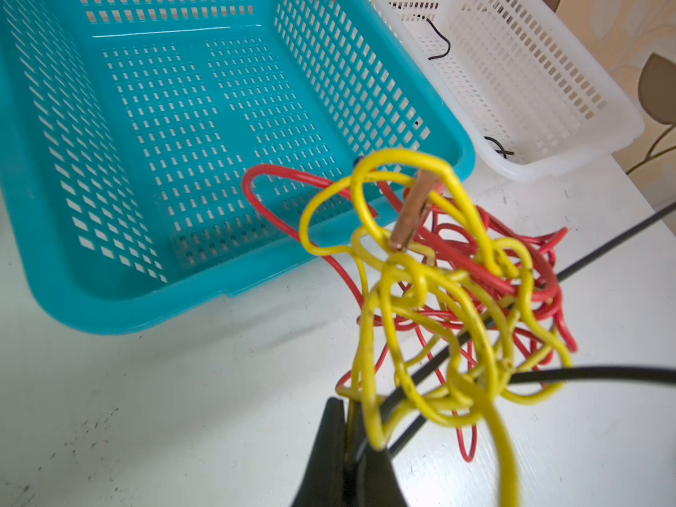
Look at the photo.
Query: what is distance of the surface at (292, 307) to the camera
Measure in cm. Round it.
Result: Looking through the camera, the surface at (292, 307) is about 24 centimeters away.
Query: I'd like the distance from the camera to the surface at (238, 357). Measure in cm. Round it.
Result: The depth of the surface at (238, 357) is 22 centimeters.
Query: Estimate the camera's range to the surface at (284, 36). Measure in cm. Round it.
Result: Measured from the camera, the surface at (284, 36) is 34 centimeters away.
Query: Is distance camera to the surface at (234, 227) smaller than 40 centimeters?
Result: yes
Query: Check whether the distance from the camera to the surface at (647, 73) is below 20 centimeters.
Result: no
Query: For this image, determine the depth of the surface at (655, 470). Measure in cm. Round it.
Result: The distance from the camera to the surface at (655, 470) is 26 centimeters.
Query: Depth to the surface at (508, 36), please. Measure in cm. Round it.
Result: Measured from the camera, the surface at (508, 36) is 38 centimeters away.
